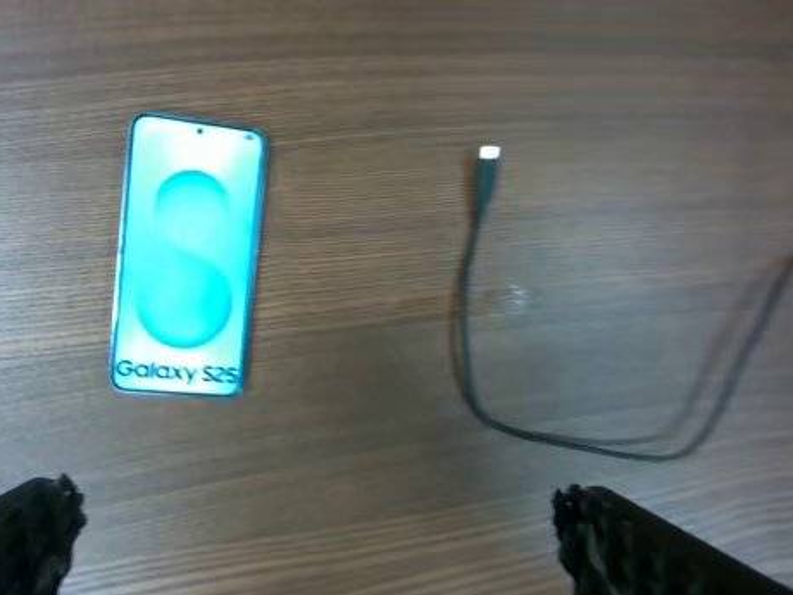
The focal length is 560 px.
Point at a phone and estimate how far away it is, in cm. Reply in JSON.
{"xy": [193, 183], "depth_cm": 29.2}
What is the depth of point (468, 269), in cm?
34.1
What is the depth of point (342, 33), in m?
0.310
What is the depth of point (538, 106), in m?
0.341
